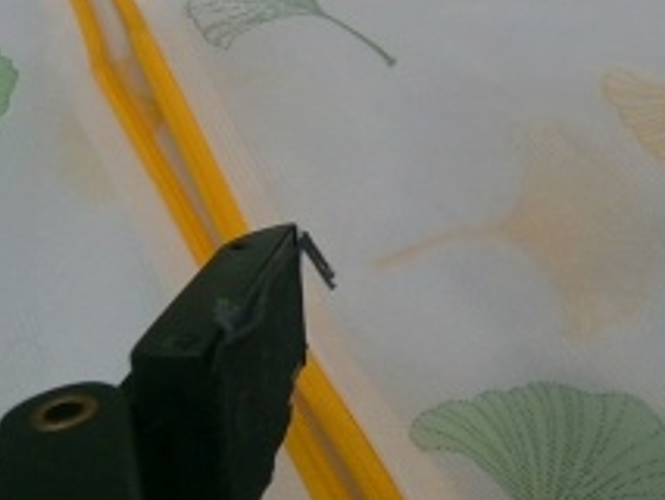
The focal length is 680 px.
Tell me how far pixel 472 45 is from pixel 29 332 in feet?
0.436

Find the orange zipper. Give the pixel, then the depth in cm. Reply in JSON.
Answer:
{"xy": [195, 207], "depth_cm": 17.8}

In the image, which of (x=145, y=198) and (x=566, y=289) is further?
(x=145, y=198)

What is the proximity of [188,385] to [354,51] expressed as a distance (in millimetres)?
141

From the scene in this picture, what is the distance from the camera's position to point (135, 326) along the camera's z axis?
0.543 feet

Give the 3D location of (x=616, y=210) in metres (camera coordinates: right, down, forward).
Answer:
(0.067, -0.009, 0.152)

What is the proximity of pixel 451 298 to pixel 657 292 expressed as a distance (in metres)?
0.046

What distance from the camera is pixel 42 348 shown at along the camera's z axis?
0.168 meters

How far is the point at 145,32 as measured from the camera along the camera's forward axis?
216mm

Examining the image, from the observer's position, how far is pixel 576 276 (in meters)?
0.146

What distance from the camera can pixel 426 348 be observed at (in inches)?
5.74

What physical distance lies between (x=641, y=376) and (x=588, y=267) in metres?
0.027

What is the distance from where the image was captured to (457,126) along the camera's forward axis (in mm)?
173

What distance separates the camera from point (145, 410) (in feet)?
0.238

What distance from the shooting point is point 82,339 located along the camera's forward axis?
16.7cm

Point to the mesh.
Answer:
[522, 329]

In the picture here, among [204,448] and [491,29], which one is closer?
[204,448]

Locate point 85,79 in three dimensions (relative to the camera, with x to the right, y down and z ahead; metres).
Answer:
(-0.070, -0.049, 0.209)

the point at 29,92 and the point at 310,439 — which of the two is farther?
the point at 29,92
